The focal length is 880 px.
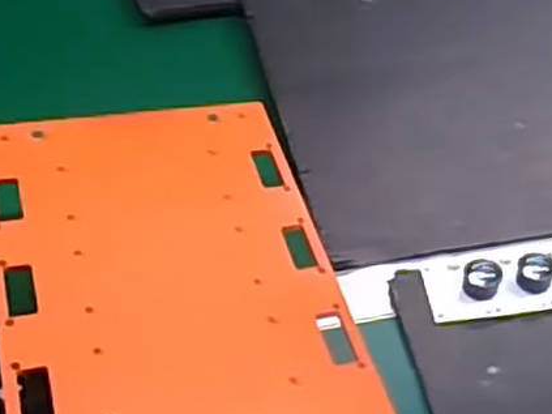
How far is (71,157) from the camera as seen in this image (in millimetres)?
491

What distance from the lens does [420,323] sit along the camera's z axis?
0.49 metres

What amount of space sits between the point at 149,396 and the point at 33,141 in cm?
17.4

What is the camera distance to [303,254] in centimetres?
45.9

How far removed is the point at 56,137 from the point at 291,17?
25.8 centimetres

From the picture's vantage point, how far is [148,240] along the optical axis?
1.497 feet

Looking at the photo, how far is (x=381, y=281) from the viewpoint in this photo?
0.51 metres

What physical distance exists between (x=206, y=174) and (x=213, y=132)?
0.110ft

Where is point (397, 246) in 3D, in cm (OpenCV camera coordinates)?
(7.6, 2.4, 54.4)

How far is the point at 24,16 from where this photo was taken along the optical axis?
76.1 centimetres

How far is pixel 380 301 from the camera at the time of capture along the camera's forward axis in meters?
0.50

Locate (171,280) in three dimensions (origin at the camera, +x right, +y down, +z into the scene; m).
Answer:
(-0.050, 0.036, 0.440)

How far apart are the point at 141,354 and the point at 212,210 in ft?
0.32

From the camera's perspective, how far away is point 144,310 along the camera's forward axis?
0.42 m

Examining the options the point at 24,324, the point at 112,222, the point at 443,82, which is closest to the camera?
the point at 24,324

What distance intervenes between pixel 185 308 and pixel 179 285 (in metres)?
0.01

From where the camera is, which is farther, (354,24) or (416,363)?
(354,24)

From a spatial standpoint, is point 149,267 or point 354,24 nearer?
point 149,267

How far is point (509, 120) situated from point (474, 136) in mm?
32

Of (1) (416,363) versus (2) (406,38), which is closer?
(1) (416,363)

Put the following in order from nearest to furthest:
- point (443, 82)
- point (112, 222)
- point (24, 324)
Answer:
point (24, 324), point (112, 222), point (443, 82)

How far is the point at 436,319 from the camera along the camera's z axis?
0.49m

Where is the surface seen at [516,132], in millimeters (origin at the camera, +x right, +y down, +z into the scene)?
(171, -53, 614)
